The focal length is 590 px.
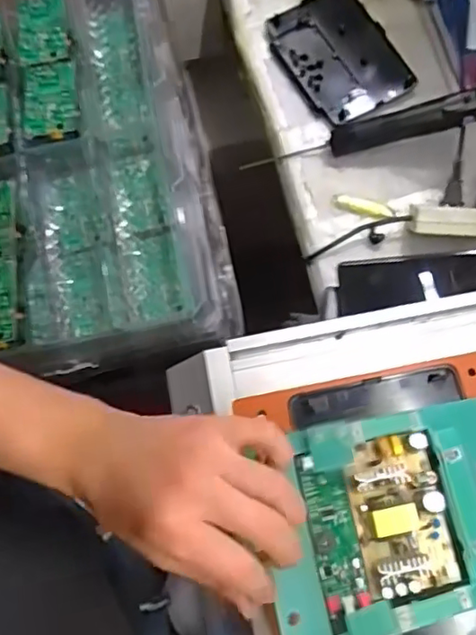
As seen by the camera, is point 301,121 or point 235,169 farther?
point 235,169

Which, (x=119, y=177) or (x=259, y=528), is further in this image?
(x=119, y=177)

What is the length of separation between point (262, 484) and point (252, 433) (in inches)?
1.22

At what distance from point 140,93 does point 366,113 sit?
28.4cm

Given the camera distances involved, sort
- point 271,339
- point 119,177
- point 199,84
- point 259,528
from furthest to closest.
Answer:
point 199,84, point 119,177, point 271,339, point 259,528

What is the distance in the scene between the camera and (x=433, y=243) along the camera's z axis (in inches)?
26.22

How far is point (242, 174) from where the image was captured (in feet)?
3.645

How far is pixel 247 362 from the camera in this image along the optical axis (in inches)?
19.72

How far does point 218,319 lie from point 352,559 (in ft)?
1.097

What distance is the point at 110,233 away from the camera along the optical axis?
693 millimetres

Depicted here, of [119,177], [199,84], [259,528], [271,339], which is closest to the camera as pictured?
[259,528]

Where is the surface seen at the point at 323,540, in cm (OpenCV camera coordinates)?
(5.8, 14.8, 38.6)

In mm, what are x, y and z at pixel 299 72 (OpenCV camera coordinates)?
(80, -312, 755)

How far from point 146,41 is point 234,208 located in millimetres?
478

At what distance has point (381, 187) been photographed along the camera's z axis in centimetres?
70.6

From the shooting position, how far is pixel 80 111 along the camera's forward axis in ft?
2.349

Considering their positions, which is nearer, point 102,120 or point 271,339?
point 271,339

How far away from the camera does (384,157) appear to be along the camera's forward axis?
0.709m

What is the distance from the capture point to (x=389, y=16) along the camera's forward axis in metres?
0.785

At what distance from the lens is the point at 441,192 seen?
0.694 meters

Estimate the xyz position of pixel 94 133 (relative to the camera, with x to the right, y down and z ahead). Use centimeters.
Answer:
(-16.5, -21.3, 70.1)

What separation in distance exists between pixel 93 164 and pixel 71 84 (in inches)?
3.95

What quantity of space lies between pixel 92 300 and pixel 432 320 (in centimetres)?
38.0
